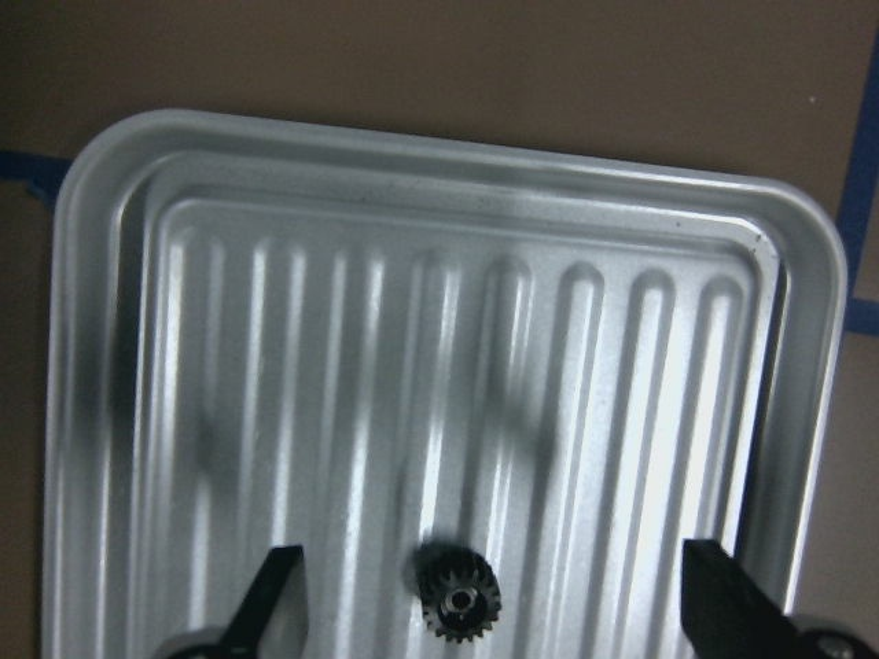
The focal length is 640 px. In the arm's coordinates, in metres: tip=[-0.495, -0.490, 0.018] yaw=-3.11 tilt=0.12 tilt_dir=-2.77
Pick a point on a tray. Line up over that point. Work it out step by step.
Tray: pixel (359, 346)
Going straight down, the gripper lands at: (475, 527)
Error right in the picture ≈ -0.030 m
Error up in the picture ≈ 0.053 m
Picture right, in the arm's axes = (cos(yaw), sin(yaw)) = (cos(-3.11), sin(-3.11)) = (-1.000, -0.032)
Picture up, in the arm's axes = (-sin(yaw), cos(yaw)) = (0.032, -1.000)
Move = error right × picture right + error up × picture up = -0.030 × (-1.000, -0.032) + 0.053 × (0.032, -1.000) = (0.032, -0.052) m
New position = tip + move = (-0.495, -0.490) + (0.032, -0.052) = (-0.463, -0.542) m
Length of the move = √(0.032² + (-0.052)²) = 0.061 m
Lined up before moving (within 0.02 m)? 0.061 ≥ 0.02, so no
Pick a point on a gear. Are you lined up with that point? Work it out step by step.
Gear: pixel (459, 589)
Going straight down, the gripper lands at: (475, 527)
Error right in the picture ≈ -0.005 m
Error up in the picture ≈ -0.014 m
Picture right, in the arm's axes = (cos(yaw), sin(yaw)) = (cos(-3.11), sin(-3.11)) = (-1.000, -0.032)
Picture up, in the arm's axes = (-sin(yaw), cos(yaw)) = (0.032, -1.000)
Move = error right × picture right + error up × picture up = -0.005 × (-1.000, -0.032) + (-0.014) × (0.032, -1.000) = (0.005, 0.014) m
New position = tip + move = (-0.495, -0.490) + (0.005, 0.014) = (-0.490, -0.476) m
Length of the move = √(0.005² + 0.014²) = 0.015 m
Lined up (within 0.02 m)? 0.015 < 0.02, so yes
